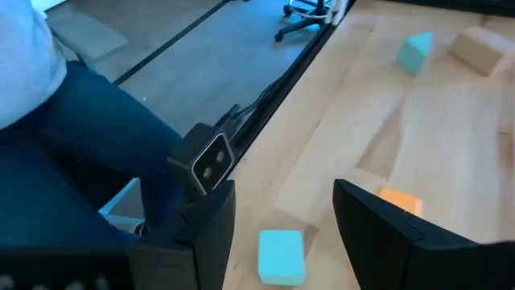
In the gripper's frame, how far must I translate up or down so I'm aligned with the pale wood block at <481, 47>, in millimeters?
Go 57 mm up.

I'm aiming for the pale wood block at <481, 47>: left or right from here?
The pale wood block at <481, 47>? right.

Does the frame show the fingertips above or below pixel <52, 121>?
In the frame, the fingertips are below pixel <52, 121>.

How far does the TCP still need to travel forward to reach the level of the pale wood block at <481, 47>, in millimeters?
I'd say 228 mm.

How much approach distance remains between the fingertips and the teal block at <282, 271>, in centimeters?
The teal block at <282, 271>: 3.1 cm.

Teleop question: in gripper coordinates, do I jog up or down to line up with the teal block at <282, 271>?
It's down in the gripper's frame.

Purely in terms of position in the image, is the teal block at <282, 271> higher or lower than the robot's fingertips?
In the image, the teal block at <282, 271> appears lower than the robot's fingertips.

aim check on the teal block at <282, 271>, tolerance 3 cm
no

